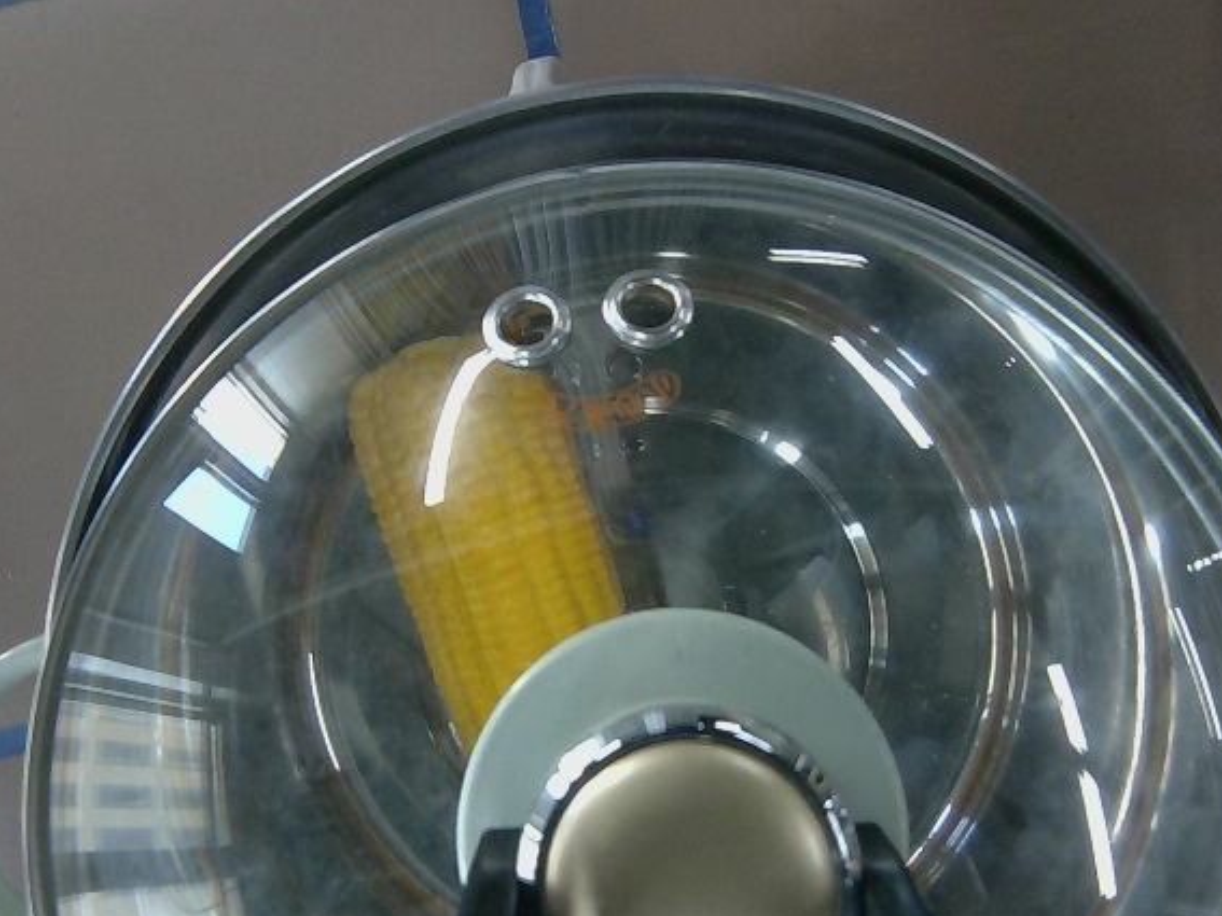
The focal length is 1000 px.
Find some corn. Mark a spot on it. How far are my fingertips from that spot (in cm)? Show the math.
Where the fingertips would meet: pixel (679, 880), depth ≈ 16.0 cm
Corn: pixel (490, 533), depth ≈ 20.0 cm
Ahead = object depth − fingertip depth = 20.0 − 16.0 = 4.0 cm
Right of the fingertips ≈ -3.5 cm
Down from the fingertips ≈ -5.5 cm
Distance = √(ahead² + right² + down²) = √(4.0² + (-3.5)² + (-5.5)²) = 7.6 cm
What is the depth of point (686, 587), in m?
0.206
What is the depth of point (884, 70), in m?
0.314
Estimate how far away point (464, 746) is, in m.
0.206
